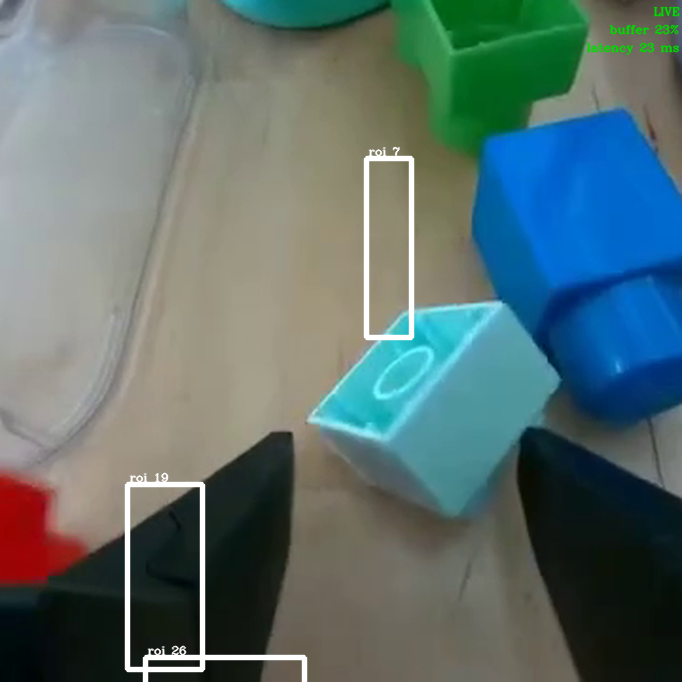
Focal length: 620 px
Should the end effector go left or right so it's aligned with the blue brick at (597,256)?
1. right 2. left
1

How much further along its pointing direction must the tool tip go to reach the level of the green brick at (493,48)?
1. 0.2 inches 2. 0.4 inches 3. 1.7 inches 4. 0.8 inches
3

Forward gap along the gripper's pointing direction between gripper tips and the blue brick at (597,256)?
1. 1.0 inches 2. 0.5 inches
2

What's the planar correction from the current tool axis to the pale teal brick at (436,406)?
Right by 0.1 inches, up by 0.5 inches

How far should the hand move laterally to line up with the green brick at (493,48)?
Right by 0.7 inches

